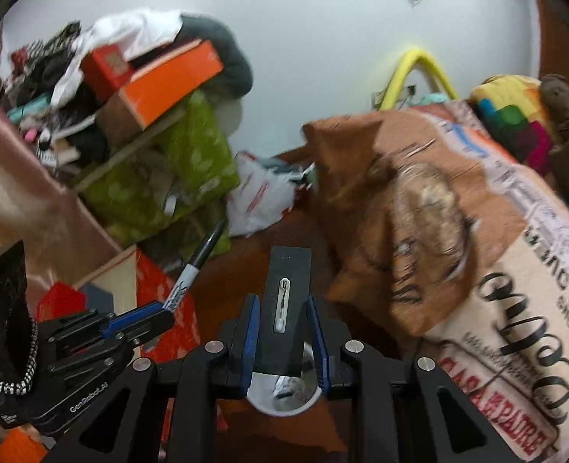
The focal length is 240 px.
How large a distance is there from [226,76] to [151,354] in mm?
844

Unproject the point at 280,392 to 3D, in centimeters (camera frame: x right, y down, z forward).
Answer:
(-1.1, 45.9, 56.7)

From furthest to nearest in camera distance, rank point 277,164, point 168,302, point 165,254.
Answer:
1. point 277,164
2. point 165,254
3. point 168,302

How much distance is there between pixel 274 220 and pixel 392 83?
91.4 cm

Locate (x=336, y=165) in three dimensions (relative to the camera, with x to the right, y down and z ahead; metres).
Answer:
(0.103, -0.130, 0.450)

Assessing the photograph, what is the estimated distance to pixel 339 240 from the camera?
0.51m

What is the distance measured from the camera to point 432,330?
0.827 feet

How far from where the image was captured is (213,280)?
2.855 feet

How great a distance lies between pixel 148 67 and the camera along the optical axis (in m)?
0.31

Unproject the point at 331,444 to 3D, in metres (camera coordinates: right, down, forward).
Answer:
(0.135, 0.580, 0.448)

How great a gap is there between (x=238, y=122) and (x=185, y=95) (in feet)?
1.98

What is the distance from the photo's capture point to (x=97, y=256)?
575mm

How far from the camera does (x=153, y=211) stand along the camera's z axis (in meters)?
0.59

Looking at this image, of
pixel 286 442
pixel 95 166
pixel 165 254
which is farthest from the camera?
pixel 165 254

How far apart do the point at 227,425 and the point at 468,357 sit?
67.9cm

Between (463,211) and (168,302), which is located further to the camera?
(463,211)

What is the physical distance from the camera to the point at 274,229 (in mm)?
963

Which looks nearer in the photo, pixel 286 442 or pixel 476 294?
pixel 476 294

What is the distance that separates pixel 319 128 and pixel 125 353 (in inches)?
18.70

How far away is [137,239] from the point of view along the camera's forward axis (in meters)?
0.63

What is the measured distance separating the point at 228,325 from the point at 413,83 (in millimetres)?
1480

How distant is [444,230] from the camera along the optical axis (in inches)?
10.55

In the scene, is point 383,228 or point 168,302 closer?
point 168,302
